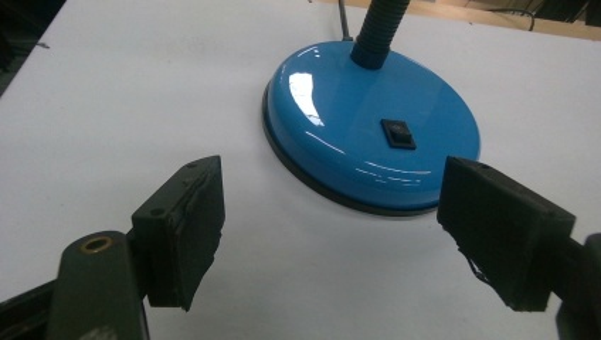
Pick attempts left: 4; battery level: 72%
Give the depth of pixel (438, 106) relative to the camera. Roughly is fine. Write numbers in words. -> eight inches
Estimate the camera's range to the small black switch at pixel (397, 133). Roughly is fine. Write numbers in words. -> seven inches
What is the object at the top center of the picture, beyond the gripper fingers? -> a blue lamp base
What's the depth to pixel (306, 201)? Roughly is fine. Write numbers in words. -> six inches
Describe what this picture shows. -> Two black gripper fingers are open over a white table, with a round blue lamp base with a black switch and a dark flexible neck in front of them.
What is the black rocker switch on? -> The black rocker switch is on the round blue base.
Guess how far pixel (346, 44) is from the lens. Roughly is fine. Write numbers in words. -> nine inches
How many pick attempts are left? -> 4 attempts
